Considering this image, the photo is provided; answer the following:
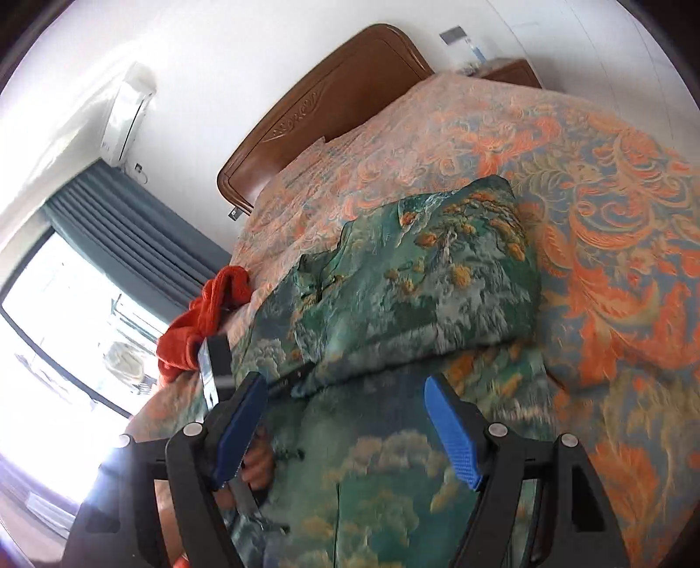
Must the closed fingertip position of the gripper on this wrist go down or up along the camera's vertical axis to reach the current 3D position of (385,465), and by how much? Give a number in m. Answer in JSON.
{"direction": "down", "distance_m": 0.095}

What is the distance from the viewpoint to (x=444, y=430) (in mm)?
84

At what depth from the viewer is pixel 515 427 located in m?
0.14

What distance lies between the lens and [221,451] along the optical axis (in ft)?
0.21

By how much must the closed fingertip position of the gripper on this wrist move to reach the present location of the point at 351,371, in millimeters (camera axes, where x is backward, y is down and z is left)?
(-137, 37, -6)

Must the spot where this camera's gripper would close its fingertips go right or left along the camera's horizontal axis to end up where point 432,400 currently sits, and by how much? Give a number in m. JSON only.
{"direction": "right", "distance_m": 0.034}

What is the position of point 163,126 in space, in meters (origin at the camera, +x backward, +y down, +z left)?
(-1.506, -1.452, 1.518)

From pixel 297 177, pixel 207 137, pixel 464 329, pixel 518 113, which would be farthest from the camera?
pixel 207 137

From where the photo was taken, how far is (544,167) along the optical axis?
0.23 meters

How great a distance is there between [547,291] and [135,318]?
9.685ft

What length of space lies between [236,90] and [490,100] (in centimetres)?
177.1

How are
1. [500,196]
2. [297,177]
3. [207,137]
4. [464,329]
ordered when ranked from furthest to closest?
[207,137]
[297,177]
[500,196]
[464,329]

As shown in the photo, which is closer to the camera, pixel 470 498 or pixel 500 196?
pixel 470 498

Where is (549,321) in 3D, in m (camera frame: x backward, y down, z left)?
(-0.168, 0.017, -0.164)

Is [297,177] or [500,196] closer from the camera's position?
[500,196]

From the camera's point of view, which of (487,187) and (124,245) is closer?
(487,187)

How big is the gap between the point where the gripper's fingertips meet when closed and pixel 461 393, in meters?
0.11

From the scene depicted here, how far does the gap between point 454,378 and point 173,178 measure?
8.608 ft

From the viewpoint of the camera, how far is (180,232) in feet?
7.09

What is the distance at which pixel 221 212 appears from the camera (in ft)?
7.07

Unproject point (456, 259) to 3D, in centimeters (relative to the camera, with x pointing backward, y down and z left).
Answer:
(-23.5, -3.8, -10.5)

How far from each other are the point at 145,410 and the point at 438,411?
998 millimetres

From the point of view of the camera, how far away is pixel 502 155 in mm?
295

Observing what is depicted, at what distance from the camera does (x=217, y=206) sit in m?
2.10

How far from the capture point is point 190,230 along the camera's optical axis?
2243 mm

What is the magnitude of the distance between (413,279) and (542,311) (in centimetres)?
12.9

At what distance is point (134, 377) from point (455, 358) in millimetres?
2546
